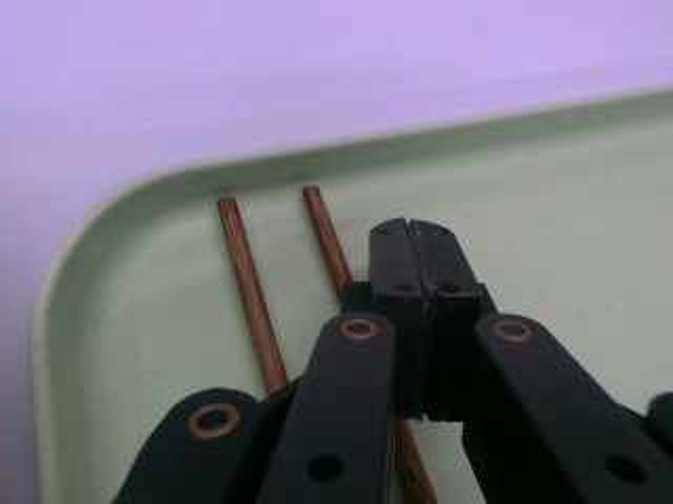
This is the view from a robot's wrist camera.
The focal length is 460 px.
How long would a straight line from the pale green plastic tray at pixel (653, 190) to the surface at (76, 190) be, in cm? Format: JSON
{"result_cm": 16.1}

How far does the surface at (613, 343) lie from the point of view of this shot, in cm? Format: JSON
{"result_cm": 11.2}

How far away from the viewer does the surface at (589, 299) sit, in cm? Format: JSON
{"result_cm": 11.6}

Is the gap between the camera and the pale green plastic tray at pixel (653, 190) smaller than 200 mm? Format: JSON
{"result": true}

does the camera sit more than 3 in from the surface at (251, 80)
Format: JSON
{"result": true}

